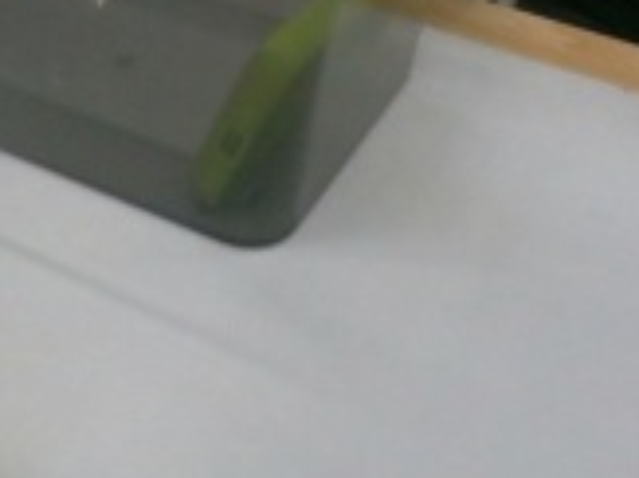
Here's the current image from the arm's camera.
Compute the depth of point (131, 233) in camera coordinates.
Around 0.295 metres.
Camera distance of point (350, 21)?
Around 0.267 metres.
quick check: point (56, 209) or point (366, 476) closer to cam?
Point (366, 476).
Range to point (127, 287)?
Around 0.275 metres.
How far back from the lens is point (49, 56)?
Around 0.280 metres.
